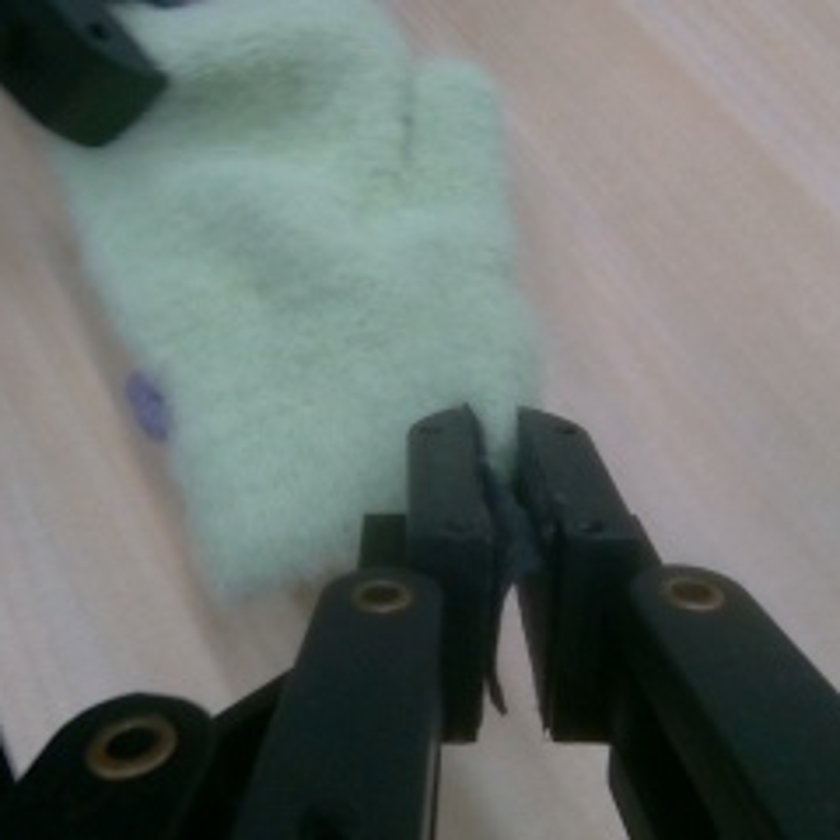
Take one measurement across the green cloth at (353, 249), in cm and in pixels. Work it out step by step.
Real size ≈ 6.7 cm
Opposite edges: (116, 324), (504, 203)
Size in the image = √((504 - 116)² + (324 - 203)²) = 406 px
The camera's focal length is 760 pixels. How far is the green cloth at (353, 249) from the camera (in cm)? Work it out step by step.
Distance from the camera = focal length · real size / size in the image = 760 · 6.7 / 406 = 12.5 cm
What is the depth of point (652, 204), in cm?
16.6
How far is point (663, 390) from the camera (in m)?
0.150
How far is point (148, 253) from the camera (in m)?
0.122
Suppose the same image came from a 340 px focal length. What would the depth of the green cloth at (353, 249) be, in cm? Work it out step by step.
Distance from the camera = focal length · real size / size in the image = 340 · 6.7 / 406 = 5.6 cm
